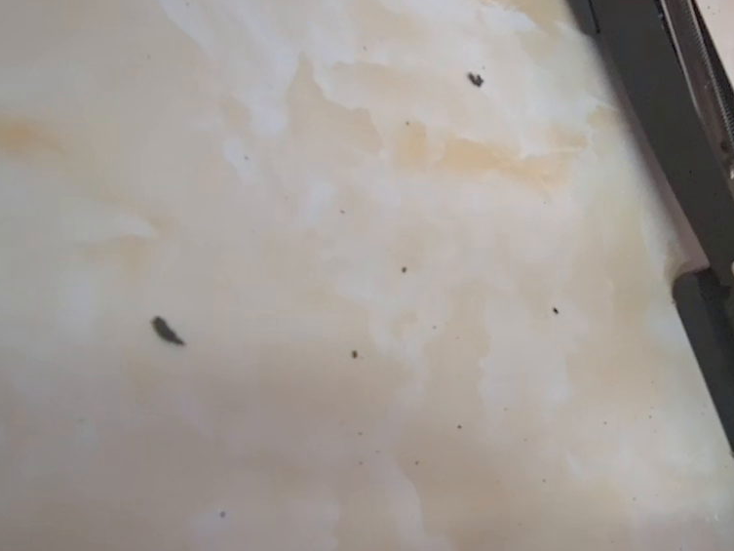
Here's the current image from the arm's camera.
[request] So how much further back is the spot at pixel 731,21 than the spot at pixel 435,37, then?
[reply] 5.0 centimeters
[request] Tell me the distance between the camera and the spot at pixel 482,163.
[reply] 17.7 centimeters
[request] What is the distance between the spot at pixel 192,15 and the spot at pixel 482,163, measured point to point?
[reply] 6.8 centimeters
